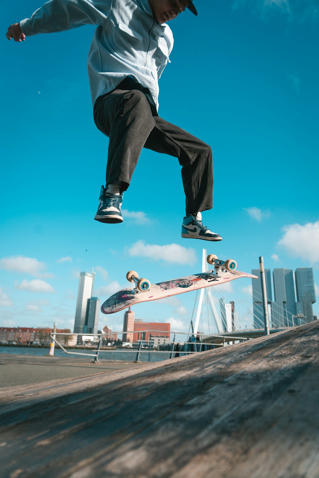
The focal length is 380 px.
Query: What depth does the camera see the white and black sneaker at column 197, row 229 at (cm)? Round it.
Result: 208 cm.
